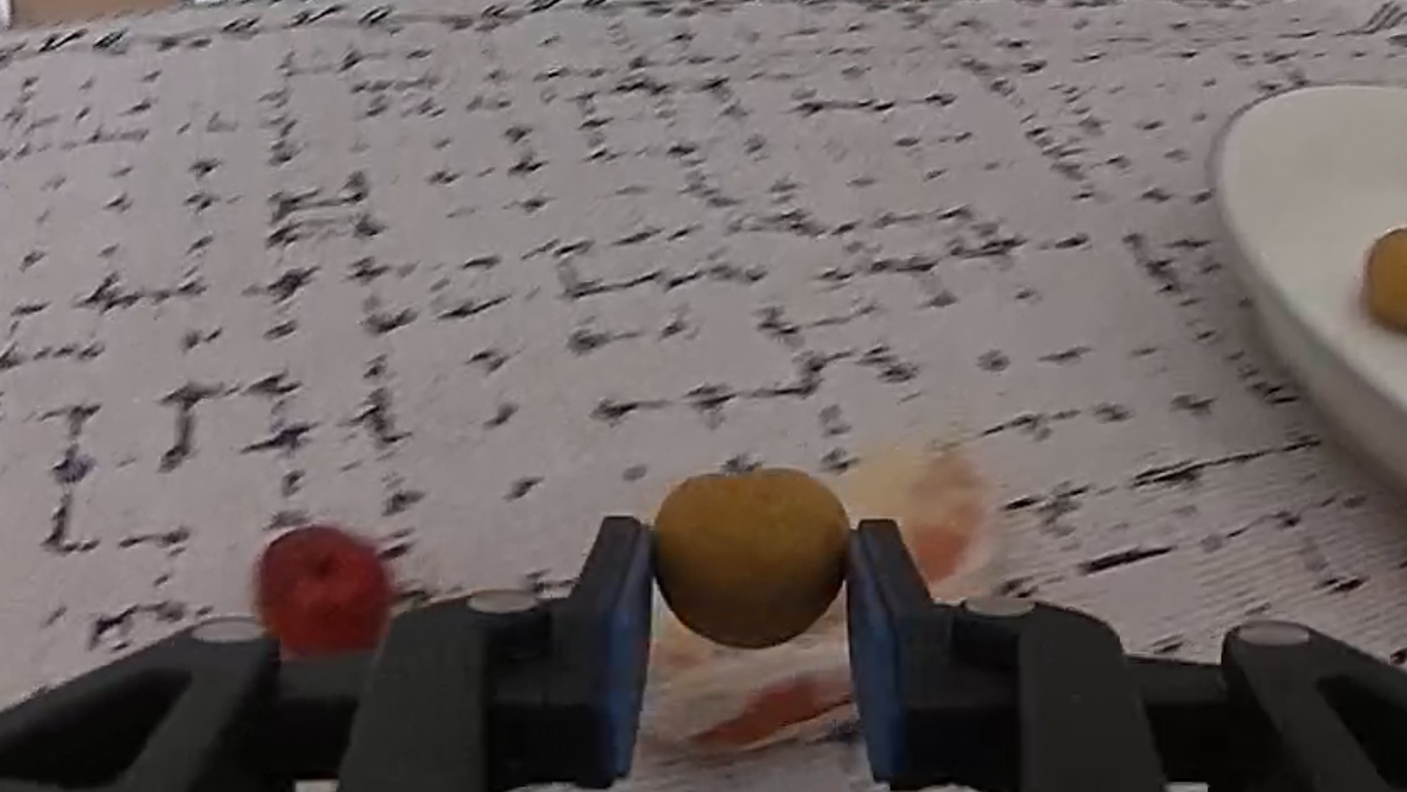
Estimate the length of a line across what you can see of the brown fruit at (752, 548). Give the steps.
Physical size ≈ 2.0 cm
Edge pixels: (749, 474), (757, 648)
Size in pixels = √((757 − 749)² + (648 − 474)²) = 174 px
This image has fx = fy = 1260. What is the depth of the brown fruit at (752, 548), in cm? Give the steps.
Depth = focal length × physical size / size in pixels = 1260 × 2.0 / 174 = 14.5 cm
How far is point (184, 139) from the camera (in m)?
0.330
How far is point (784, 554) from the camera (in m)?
0.140
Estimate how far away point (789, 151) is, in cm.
35.2
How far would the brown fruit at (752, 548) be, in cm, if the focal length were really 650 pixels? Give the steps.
Depth = focal length × physical size / size in pixels = 650 × 2.0 / 174 = 7.5 cm
